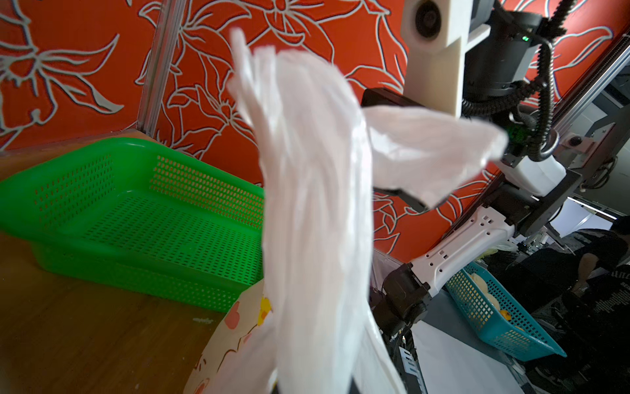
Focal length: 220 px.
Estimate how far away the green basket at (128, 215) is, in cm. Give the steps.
Physical span ≈ 25.1 cm
Edge pixels: (117, 286), (151, 141)
Span in pixels = √((151 - 117)² + (286 - 141)²) = 149 px
Distance = focal length · physical span / span in pixels = 220 · 25.1 / 149 = 37.1 cm
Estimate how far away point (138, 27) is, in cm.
51.0
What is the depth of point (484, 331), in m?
0.633
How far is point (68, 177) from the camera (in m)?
0.301
